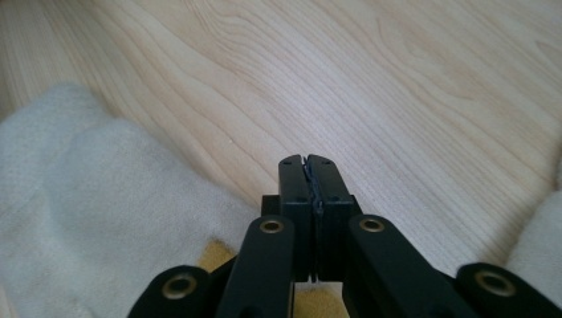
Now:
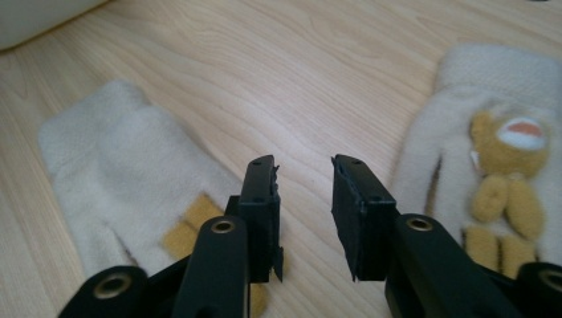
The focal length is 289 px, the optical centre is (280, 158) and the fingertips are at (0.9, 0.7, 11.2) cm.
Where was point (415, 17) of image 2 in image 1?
[533, 42]
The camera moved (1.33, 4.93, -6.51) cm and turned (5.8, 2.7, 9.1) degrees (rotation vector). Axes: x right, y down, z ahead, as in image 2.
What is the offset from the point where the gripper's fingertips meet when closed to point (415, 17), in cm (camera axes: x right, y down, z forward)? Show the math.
In image 1: (533, 42)
Lens distortion: small
Without the rotation = (533, 42) rotated by (-5.8, -2.7, -9.1) degrees = (483, 44)
Disparity in x = 483 - 415 = 68 px
Pixels from centre = 483 - 280 = 203 px
Depth = (focal length * move right - pixels from centre * move ahead) / disparity = (289 * 1.33 - 203 * (-6.51)) / 68 = (384.37 - (-1321.53)) / 68 = 1705.9 / 68 = 25.1 cm
Right of the camera ≈ 11.8 cm
Down from the camera ≈ -12.3 cm
From the fingertips = (right, down, depth) - fingertips = (11.8, -12.3, 25.1) - (0.9, 0.7, 11.2) = (10.9, -13.0, 13.9) cm
Between the fingers? no
